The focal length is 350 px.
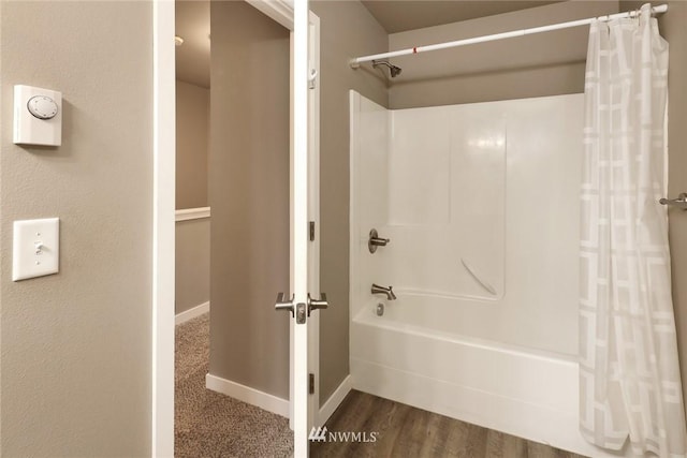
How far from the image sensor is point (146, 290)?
0.92 meters

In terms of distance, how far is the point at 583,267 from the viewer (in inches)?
61.8

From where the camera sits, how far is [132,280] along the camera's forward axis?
89 cm

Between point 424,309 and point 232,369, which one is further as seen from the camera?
point 424,309

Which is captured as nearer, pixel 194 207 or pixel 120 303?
pixel 120 303

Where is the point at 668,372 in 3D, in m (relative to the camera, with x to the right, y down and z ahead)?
(1.28, 0.57, 1.37)

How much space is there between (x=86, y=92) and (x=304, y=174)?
1.78 feet

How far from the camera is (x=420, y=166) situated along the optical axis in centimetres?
255

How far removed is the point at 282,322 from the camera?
1908 mm

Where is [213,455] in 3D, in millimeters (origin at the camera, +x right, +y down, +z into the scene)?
(-615, 1067, 1635)

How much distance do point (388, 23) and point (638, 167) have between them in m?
1.82

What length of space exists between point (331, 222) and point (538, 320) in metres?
1.47

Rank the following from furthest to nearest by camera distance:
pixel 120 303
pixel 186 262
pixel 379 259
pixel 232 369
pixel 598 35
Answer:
1. pixel 186 262
2. pixel 379 259
3. pixel 232 369
4. pixel 598 35
5. pixel 120 303

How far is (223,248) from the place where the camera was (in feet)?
6.74

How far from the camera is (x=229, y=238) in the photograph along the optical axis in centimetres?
204

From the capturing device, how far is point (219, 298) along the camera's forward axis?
2098 mm

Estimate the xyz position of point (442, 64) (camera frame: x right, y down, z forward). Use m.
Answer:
(0.72, -1.19, 2.51)

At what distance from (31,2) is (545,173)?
7.90 feet

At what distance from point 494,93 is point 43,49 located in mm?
2418

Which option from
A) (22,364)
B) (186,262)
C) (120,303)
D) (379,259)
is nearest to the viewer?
(22,364)

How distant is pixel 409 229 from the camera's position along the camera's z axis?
2.59 metres

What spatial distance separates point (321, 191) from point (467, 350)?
1142mm
